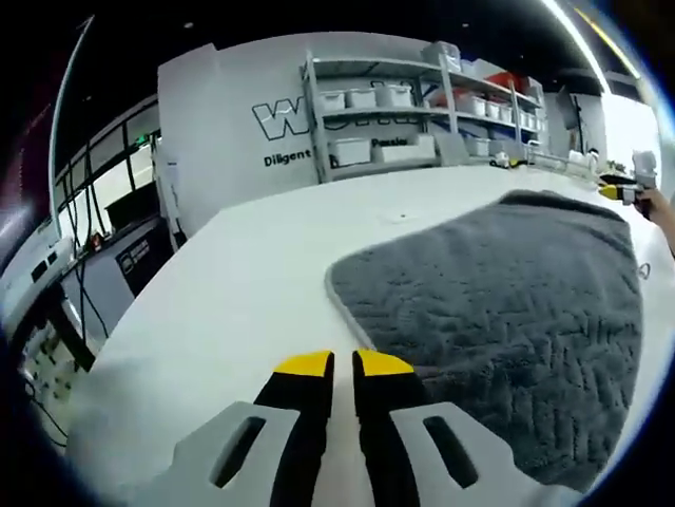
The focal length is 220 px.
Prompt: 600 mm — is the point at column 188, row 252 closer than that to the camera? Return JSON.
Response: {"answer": true}

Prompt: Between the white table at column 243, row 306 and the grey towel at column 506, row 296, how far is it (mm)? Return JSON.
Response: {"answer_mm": 251}

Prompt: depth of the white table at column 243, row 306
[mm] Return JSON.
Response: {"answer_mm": 209}

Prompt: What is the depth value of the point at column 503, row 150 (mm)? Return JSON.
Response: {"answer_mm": 2323}

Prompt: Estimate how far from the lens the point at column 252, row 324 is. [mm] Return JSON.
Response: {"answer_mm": 183}

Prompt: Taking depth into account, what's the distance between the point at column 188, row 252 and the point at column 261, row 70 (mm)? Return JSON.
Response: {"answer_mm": 2557}

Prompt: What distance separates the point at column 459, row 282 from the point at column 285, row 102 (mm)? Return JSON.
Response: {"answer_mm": 2644}

